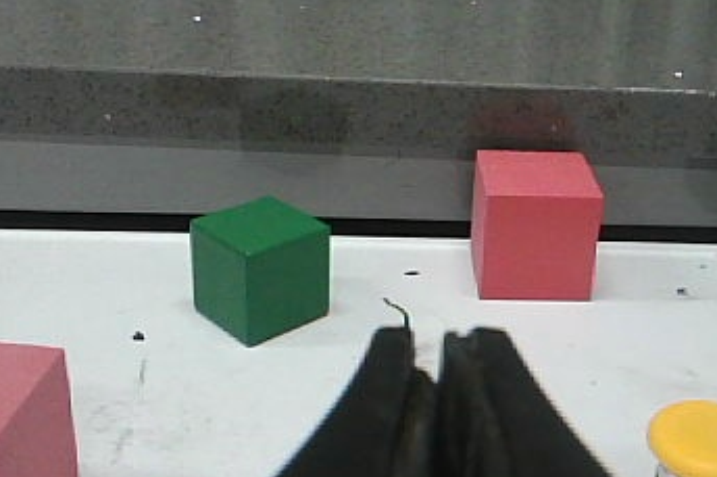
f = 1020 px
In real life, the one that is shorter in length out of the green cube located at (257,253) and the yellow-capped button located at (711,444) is the yellow-capped button.
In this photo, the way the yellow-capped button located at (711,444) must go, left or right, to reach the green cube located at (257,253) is left.
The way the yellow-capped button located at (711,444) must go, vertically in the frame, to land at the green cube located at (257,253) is up.
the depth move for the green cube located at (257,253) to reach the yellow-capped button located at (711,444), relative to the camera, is closer
